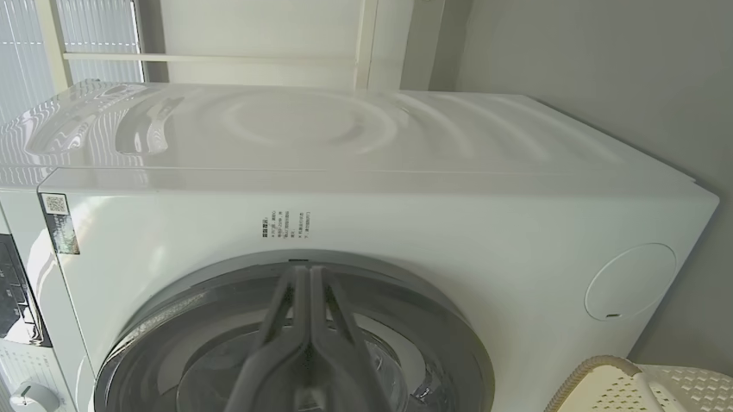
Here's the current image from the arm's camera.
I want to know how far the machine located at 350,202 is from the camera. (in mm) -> That's 394 mm.
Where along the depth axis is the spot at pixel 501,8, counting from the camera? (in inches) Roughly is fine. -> 37 in.
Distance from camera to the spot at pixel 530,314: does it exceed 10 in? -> yes
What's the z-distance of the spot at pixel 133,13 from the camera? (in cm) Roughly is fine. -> Estimated at 97 cm.
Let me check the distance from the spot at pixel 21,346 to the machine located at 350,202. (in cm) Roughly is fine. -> Best guess: 41 cm.
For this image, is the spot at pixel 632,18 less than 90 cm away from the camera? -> yes
